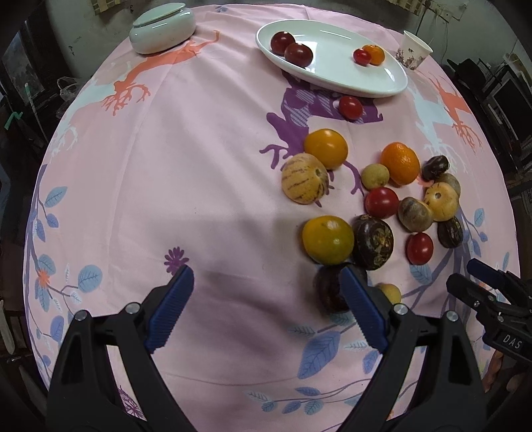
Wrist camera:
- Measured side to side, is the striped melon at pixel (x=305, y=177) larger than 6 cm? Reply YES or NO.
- NO
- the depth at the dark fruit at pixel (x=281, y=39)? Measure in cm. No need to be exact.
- Maybe 22 cm.
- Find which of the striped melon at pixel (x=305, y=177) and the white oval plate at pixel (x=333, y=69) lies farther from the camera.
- My answer is the white oval plate.
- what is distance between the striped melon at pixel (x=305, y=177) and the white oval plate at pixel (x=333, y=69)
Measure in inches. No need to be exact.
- Somewhere around 9 in.
